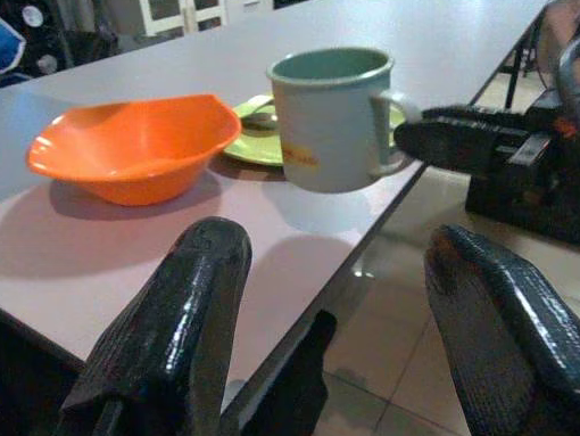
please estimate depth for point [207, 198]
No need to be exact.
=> 405 millimeters.
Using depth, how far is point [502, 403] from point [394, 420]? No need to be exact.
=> 977 millimeters.
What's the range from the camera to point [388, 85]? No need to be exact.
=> 268 millimeters.
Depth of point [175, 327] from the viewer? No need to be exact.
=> 64 millimeters.
